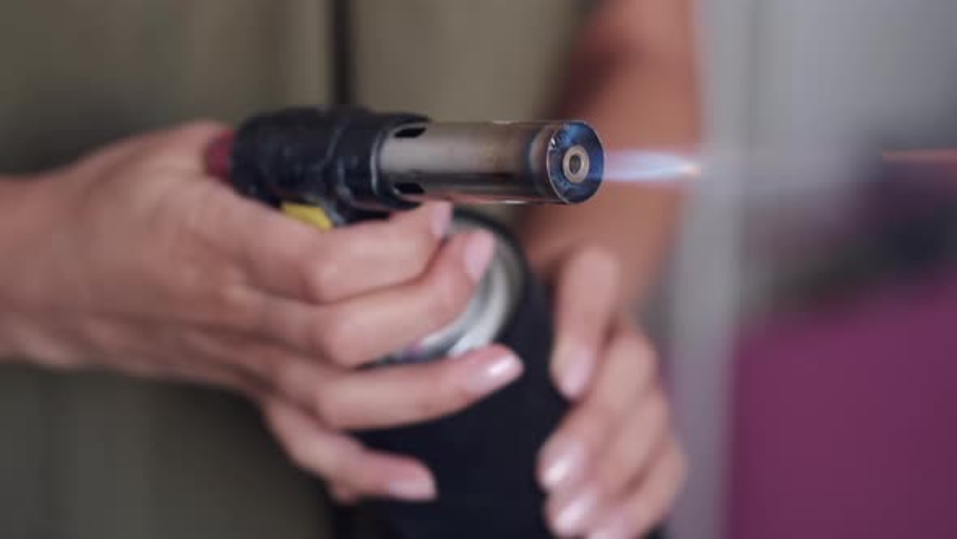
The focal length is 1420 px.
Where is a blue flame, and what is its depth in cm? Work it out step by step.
Position in the image: (651, 168)
Edges: (605, 166), (699, 168)
Apparent span = sqrt((699 - 605)**2 + (168 - 166)**2) = 94 px
Actual span ~ 2.7 cm
Depth = focal length * actual span / apparent span = 1420 * 2.7 / 94 = 40.8 cm
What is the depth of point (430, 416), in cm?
51.7
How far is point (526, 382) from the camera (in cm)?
52.1
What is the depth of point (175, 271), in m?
0.54
